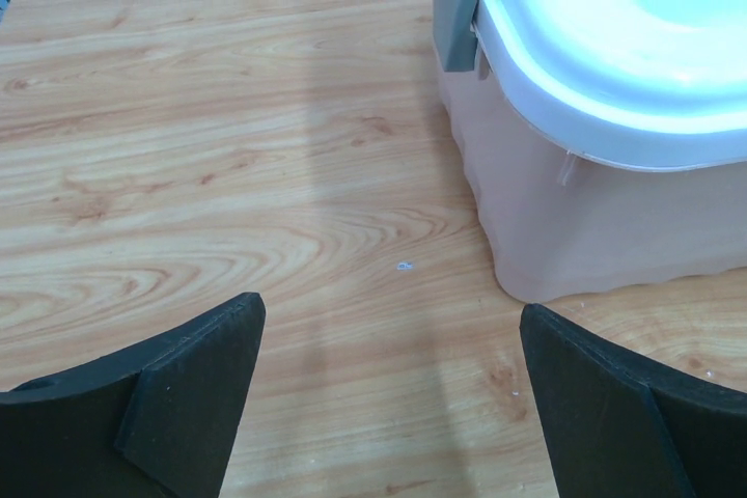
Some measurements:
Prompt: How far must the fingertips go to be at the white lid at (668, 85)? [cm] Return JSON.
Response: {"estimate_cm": 9.7}

